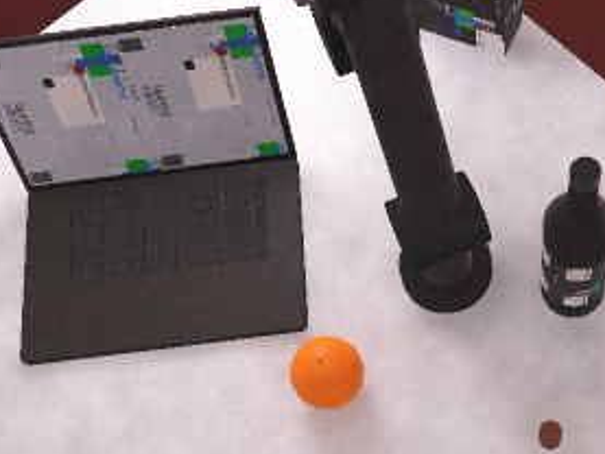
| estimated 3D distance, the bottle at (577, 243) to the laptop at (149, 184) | 59 centimetres. |
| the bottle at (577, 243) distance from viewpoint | 104 centimetres. |
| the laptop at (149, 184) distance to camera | 139 centimetres. |
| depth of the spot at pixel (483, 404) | 120 centimetres. |
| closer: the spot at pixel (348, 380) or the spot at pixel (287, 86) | The spot at pixel (348, 380). |
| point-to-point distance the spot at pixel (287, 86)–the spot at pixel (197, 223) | 23 centimetres. |
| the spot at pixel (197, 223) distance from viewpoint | 135 centimetres. |
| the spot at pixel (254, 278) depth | 131 centimetres. |
